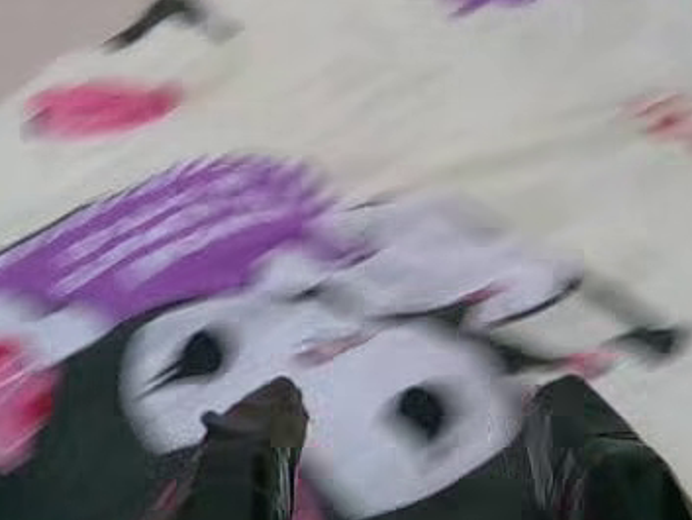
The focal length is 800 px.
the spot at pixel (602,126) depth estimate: 36.5 cm
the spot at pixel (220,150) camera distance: 34.0 cm
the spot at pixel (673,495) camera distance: 7.4 cm
